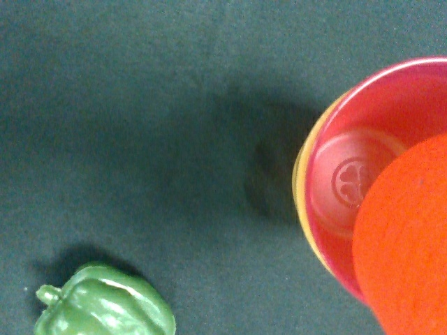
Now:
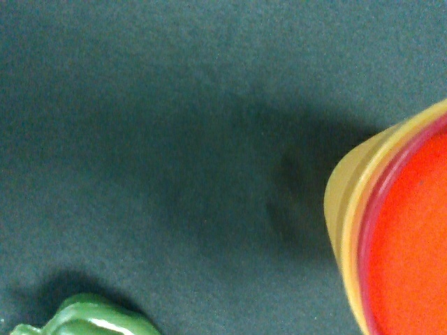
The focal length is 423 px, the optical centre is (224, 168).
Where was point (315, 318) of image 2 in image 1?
[286, 279]
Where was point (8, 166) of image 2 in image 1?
[27, 159]
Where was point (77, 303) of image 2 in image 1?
[89, 266]
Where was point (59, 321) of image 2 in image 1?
[75, 281]
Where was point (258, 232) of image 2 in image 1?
[238, 208]
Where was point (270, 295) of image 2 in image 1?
[249, 261]
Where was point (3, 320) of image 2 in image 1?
[26, 289]
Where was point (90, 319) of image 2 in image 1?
[100, 279]
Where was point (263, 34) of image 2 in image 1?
[238, 44]
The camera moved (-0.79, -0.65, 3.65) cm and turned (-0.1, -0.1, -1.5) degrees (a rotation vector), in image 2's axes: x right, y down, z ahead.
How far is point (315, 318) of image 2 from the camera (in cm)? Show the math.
Match in image 1: (286, 279)
Lens distortion: small
Corrected for the turn = (286, 279) rotated by (0.1, 0.1, 1.5) degrees = (284, 280)
Disparity in y = 280 − 318 = -38 px
Pixels from centre = 280 − 168 = 112 px
Depth = (focal length × move down − pixels from centre × move ahead) ÷ disparity = (423 × (-0.65) − 112 × 3.65) ÷ (-38) = (-274.95 − 408.8) ÷ (-38) = -683.75 ÷ (-38) = 18.0 cm
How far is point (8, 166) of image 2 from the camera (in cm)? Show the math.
Match in image 1: (27, 159)
Lens distortion: small
Corrected for the turn = (27, 159) rotated by (0.1, 0.1, 1.5) degrees = (28, 153)
Disparity in x = 28 − 8 = 20 px
Pixels from centre = 28 − 224 = -196 px
Depth = (focal length × move right − pixels from centre × move ahead) ÷ disparity = (423 × (-0.79) − (-196) × 3.65) ÷ 20 = (-334.17 − (-715.4)) ÷ 20 = 381.23 ÷ 20 = 19.1 cm
